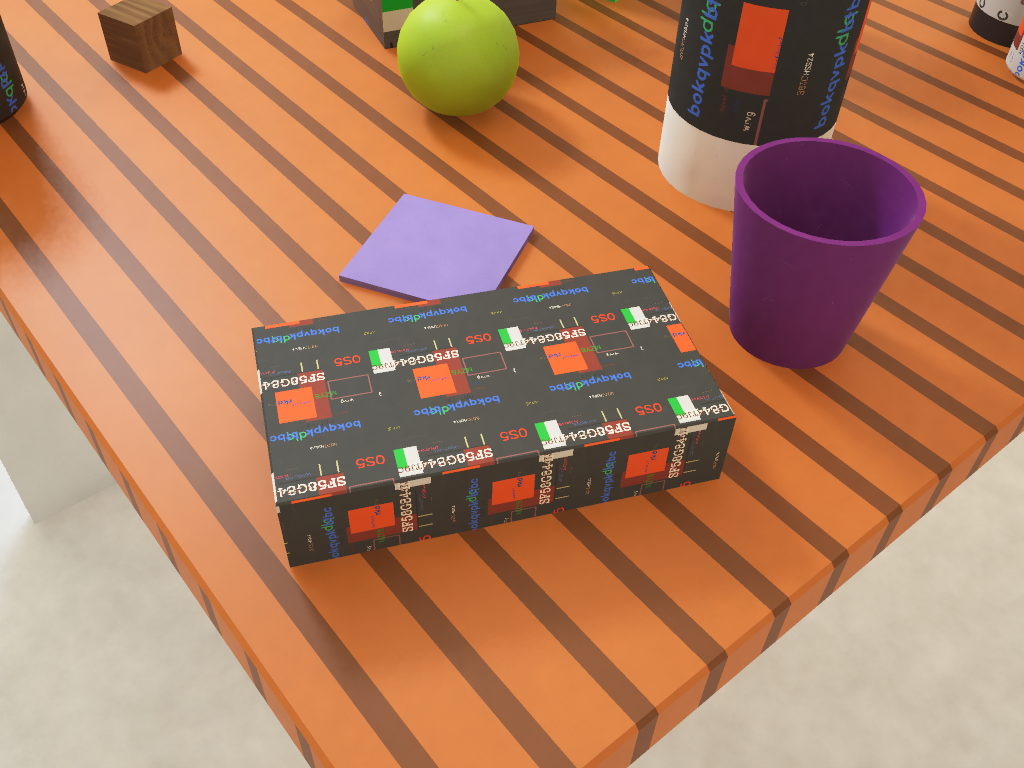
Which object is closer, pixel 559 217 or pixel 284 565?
pixel 284 565

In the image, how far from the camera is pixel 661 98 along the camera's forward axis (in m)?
0.596

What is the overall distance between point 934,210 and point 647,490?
0.257 meters

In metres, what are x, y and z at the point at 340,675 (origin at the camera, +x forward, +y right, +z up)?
(0.329, -0.057, -0.096)

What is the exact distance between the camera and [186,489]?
1.249 feet

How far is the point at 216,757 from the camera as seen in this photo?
1.241m

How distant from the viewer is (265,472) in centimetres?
38.8

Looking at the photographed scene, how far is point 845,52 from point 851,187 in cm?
7.8

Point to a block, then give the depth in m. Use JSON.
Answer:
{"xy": [140, 34], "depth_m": 0.584}

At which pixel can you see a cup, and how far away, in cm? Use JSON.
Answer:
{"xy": [803, 274], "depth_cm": 39.0}

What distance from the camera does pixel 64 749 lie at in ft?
4.079

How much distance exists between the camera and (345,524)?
348 mm

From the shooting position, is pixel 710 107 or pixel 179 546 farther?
pixel 710 107

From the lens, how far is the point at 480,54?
20.90 inches

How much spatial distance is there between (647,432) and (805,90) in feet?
0.692

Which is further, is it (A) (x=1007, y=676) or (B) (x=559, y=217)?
(A) (x=1007, y=676)

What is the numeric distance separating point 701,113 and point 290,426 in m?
0.265

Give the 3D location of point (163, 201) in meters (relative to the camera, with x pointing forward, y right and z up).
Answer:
(0.510, -0.179, 0.094)

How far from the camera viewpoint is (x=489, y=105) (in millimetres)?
559
